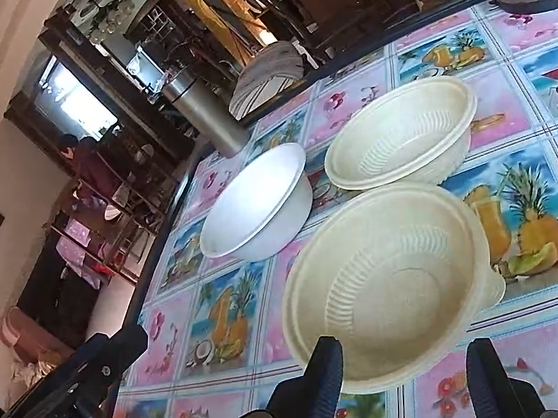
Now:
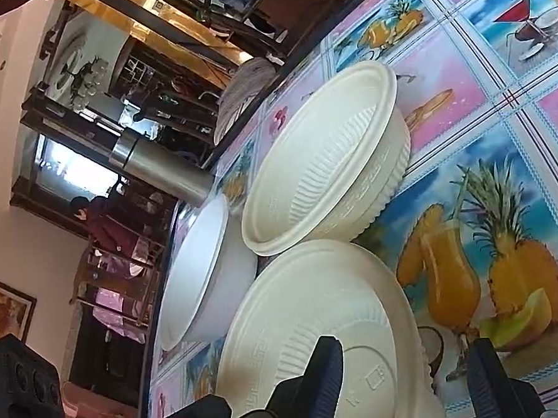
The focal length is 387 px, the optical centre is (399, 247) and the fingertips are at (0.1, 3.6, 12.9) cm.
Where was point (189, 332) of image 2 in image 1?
[243, 246]
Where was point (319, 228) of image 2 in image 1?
[407, 178]
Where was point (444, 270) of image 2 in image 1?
[487, 225]
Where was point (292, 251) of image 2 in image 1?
[383, 188]
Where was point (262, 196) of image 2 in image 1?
[352, 148]
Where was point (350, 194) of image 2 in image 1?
[434, 161]
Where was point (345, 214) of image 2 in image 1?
[426, 174]
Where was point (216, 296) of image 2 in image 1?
[280, 220]
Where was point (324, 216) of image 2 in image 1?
[411, 171]
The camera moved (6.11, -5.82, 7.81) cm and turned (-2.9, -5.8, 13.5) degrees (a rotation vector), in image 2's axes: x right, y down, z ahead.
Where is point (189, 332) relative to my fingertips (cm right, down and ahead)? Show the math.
Same point in image 1: (243, 246)
Lens distortion: too large to triangulate
Depth ≈ 26.0 cm
Right of the camera ≈ -16.1 cm
Down from the camera ≈ 6.5 cm
From the fingertips = (right, down, depth) - fingertips = (-16.1, 6.5, 26.0) - (0.1, 3.6, 12.9) = (-16.2, 2.9, 13.1) cm
Would the fingertips close on that exact spot? no
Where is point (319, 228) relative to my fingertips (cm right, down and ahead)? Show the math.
Same point in image 1: (407, 178)
Lens distortion: small
Corrected for the turn = (407, 178) rotated by (2.9, 5.8, -13.5) degrees = (427, 153)
Shift in x = 427 - 319 = 108 px
Pixels from centre = 427 - 399 = 28 px
Depth = (focal length * move right - pixels from centre * move ahead) / shift = (387 * 6.11 - 28 * 7.81) / 108 = (2364.57 - 218.68) / 108 = 2145.89 / 108 = 19.9 cm
Right of the camera = (x - centre x) * depth / focal length = (319 - 399) * 19.9 / 387 = -4.1 cm
Down from the camera = (y - centre y) * depth / focal length = (228 - 247) * 19.9 / 387 = -1.0 cm
From the fingertips = (right, down, depth) - fingertips = (-4.1, -1.0, 19.9) - (0.1, 3.6, 12.9) = (-4.2, -4.6, 7.0) cm
Would the fingertips close on that exact spot? no
